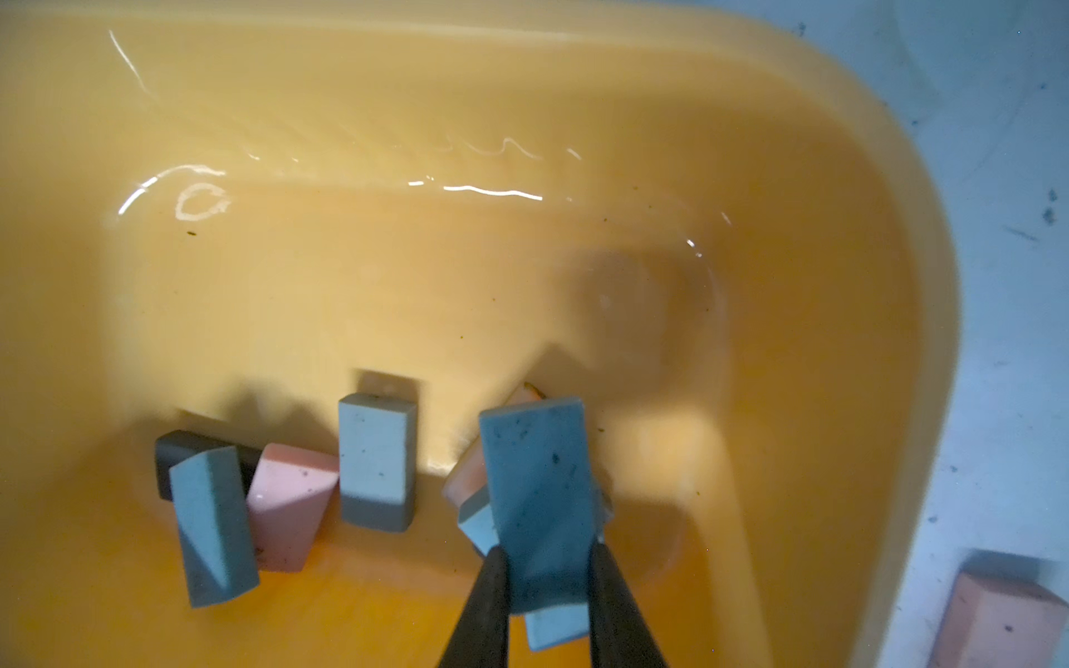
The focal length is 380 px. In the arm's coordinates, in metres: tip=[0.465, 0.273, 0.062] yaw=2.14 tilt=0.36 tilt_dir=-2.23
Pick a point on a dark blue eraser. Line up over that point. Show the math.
Dark blue eraser: at (535, 480)
Where the gripper would land: (540, 558)
Gap right in the image: about -0.001 m
Gap up in the image: about 0.022 m
Image right, in the arm's axes = (cos(yaw), sin(yaw)) = (cos(2.14), sin(2.14)) = (-0.539, 0.842)
Image up, in the arm's axes = (-sin(yaw), cos(yaw)) = (-0.842, -0.539)
Move = gap right * image right + gap up * image up = -0.001 * (-0.539, 0.842) + 0.022 * (-0.842, -0.539) = (-0.018, -0.013) m
New position = tip + move = (0.465, 0.273) + (-0.018, -0.013) = (0.447, 0.260) m
Distance to move = sqrt((-0.018)^2 + (-0.013)^2) = 0.022 m
Lined up already (within 0.02 m)? 0.022 >= 0.02, so no
